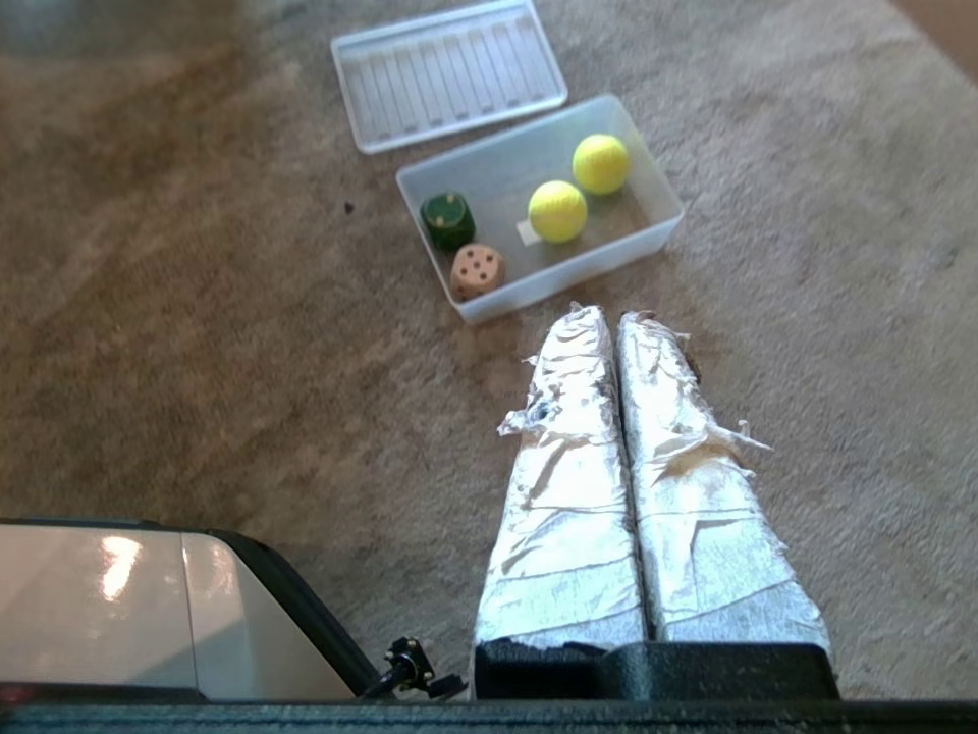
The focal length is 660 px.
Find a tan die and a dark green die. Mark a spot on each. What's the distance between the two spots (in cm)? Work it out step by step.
Tan die: pixel (476, 270), depth: about 69.2 cm
Dark green die: pixel (448, 220), depth: about 71.0 cm
Gap across the image: about 6.5 cm
Depth gap = 71.0 - 69.2 = 1.8 cm
Total distance = sqrt(gap across the image^2 + depth gap^2) = sqrt(6.5^2 + 1.8^2) = 6.7 cm
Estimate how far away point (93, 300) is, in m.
0.738
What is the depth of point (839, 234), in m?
0.774
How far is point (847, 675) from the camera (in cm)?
62.1
